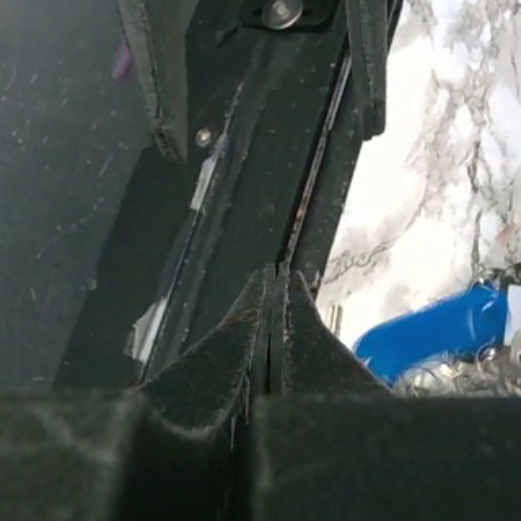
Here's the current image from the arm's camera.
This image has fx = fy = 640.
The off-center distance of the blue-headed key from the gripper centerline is 8 centimeters to the right.
